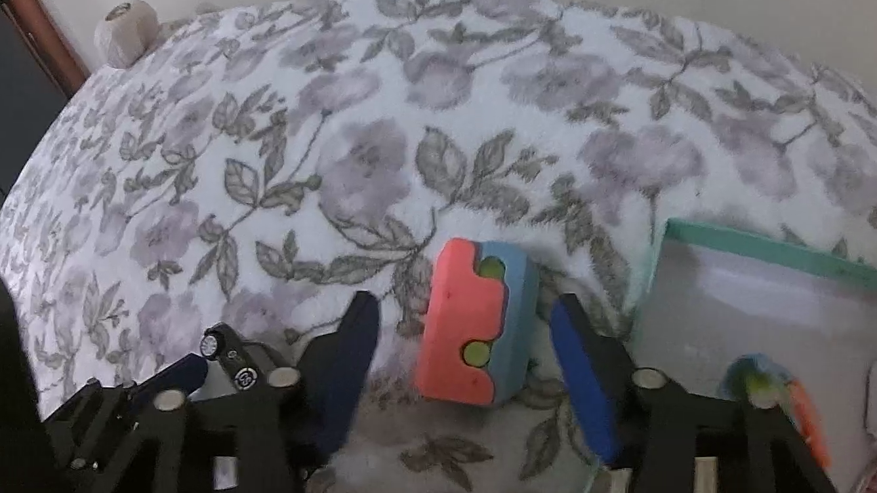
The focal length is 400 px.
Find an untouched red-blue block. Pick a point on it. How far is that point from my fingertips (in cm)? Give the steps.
Where the fingertips would meet: at (464, 305), depth ~ 12.9 cm
Untouched red-blue block: at (477, 323), depth ~ 15.3 cm
Ahead = object depth - fingertip depth = 15.3 - 12.9 = 2.4 cm
Right of the fingertips ~ 0.5 cm
Down from the fingertips ~ 1.5 cm
Straight-line distance = sqrt(ahead**2 + right**2 + down**2) = sqrt(2.4**2 + 0.5**2 + 1.5**2) = 2.9 cm
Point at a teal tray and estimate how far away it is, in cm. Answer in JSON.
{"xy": [802, 257], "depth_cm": 13.2}
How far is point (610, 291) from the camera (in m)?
0.169
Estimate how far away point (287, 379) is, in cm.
7.4
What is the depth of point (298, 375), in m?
0.075
